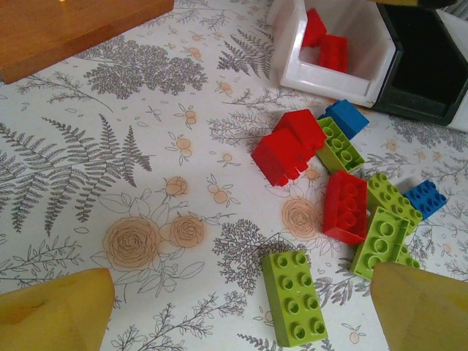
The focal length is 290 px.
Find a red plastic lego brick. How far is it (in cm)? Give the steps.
Pixel: (345, 215)
Opposite edges: (344, 241), (345, 172)
Apparent size = sqrt((345 - 344)^2 + (241 - 172)^2) = 69 px
Real size: about 6.7 cm
Distance from the camera = focal length * real size / apparent size = 290 * 6.7 / 69 = 28.2 cm
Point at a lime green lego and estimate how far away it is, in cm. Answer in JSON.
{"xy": [296, 312], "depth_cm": 19.7}
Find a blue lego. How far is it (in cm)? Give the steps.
Pixel: (349, 120)
Opposite edges: (328, 106), (358, 131)
Apparent size = sqrt((358 - 328)^2 + (131 - 106)^2) = 39 px
Real size: about 4.3 cm
Distance from the camera = focal length * real size / apparent size = 290 * 4.3 / 39 = 32.0 cm
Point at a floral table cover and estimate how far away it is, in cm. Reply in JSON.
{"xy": [130, 177], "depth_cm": 23.3}
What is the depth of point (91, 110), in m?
0.25
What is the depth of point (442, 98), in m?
0.38
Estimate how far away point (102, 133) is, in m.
0.24
